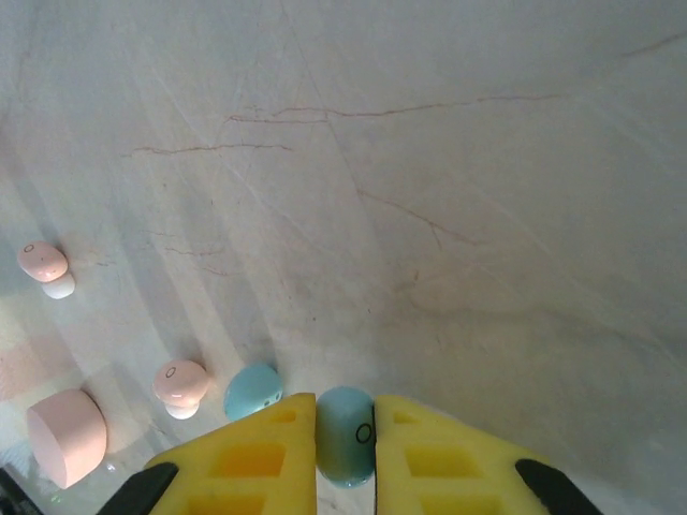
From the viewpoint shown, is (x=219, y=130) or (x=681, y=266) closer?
(x=681, y=266)

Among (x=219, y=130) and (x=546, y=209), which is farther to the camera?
(x=219, y=130)

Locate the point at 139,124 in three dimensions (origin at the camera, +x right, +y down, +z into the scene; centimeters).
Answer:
(-6.0, -4.0, 12.7)

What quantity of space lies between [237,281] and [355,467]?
2.47 inches

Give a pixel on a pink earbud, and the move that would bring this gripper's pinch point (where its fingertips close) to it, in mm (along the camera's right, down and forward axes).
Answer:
(177, 385), offset (-56, 8, 50)

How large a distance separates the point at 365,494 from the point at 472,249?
0.084 meters

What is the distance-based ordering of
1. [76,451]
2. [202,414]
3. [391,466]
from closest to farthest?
[391,466] < [202,414] < [76,451]

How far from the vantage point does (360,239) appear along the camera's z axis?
0.094 m

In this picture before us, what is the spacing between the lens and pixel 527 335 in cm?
7.9

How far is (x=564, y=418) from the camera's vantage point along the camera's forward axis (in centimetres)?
8.0

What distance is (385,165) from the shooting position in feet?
0.278

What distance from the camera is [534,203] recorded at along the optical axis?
0.234 ft

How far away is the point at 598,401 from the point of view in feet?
0.248

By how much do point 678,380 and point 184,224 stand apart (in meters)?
0.124

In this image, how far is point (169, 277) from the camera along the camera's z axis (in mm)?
144

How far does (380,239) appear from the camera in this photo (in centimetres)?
9.1

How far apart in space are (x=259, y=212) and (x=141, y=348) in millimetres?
102

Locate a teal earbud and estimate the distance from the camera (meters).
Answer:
[344,442], 0.083 meters

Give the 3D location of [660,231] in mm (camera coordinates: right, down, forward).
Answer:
(48, -4, 63)
